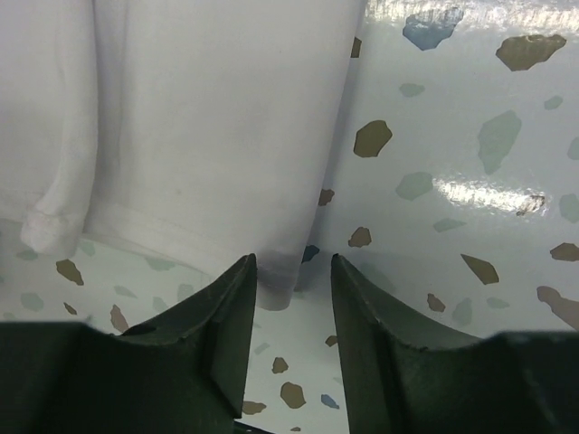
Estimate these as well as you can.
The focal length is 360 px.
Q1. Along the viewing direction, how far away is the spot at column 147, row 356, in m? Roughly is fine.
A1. 0.04 m

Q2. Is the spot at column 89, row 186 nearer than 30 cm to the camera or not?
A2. Yes

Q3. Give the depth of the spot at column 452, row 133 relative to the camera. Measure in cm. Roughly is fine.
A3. 13 cm

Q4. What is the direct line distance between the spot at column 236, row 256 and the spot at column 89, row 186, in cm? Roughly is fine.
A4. 8 cm

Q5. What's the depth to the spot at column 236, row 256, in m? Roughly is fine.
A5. 0.17 m

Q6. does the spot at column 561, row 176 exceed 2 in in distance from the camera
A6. Yes

